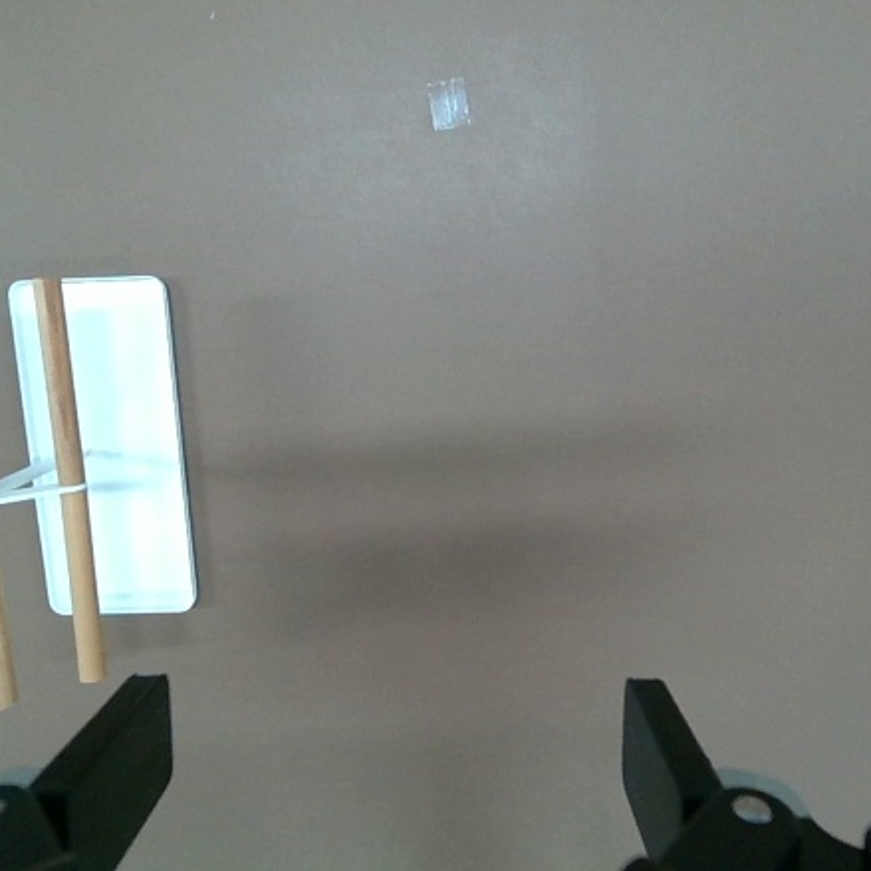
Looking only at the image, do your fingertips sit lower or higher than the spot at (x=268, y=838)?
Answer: higher
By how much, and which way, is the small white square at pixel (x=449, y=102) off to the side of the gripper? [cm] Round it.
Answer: 1 cm to the right
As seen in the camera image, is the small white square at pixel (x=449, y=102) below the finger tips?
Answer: no
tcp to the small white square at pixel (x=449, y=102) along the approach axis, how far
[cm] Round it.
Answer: 36 cm
